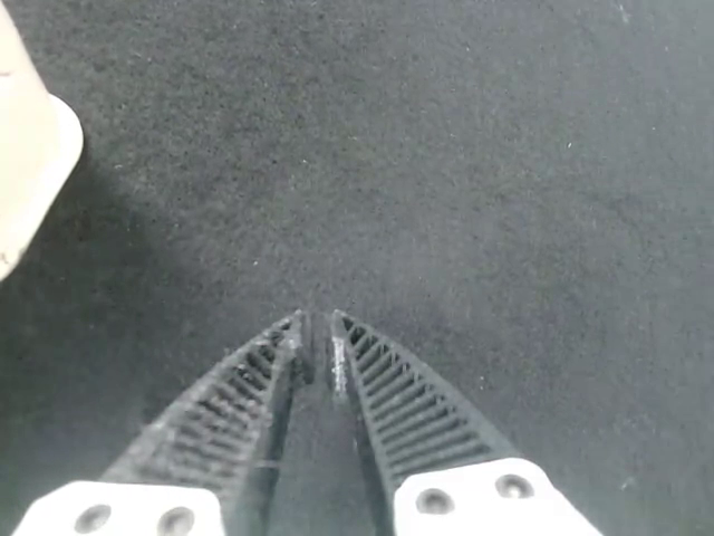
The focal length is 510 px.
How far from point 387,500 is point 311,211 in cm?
11.8

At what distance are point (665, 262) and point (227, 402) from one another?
196 millimetres

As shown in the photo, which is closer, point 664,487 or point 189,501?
point 189,501

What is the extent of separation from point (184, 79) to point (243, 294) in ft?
0.275

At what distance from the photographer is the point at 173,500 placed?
2.87 inches

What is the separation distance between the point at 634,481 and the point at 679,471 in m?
0.021

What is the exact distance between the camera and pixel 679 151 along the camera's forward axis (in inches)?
9.27

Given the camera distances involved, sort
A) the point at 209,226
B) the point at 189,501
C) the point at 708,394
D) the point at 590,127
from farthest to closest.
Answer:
the point at 590,127 > the point at 708,394 > the point at 209,226 > the point at 189,501

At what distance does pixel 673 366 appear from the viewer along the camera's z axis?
0.199 m

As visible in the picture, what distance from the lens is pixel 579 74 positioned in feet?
0.771

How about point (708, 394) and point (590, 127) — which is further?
point (590, 127)

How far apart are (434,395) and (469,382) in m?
0.083

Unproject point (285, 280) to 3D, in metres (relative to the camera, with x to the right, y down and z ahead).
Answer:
(-0.023, 0.007, 0.173)

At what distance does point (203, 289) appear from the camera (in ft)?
0.544

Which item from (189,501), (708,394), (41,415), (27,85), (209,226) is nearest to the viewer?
(189,501)

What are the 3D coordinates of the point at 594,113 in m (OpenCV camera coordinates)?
(0.109, -0.067, 0.230)

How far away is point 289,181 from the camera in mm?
185

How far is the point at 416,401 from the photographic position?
99mm

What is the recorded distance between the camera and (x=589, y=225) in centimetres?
21.0

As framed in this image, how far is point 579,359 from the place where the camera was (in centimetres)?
19.1

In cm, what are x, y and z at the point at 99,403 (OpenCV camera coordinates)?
(-7.4, 4.2, 14.9)

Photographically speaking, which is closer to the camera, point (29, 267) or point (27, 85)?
point (27, 85)

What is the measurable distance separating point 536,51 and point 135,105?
0.174 m
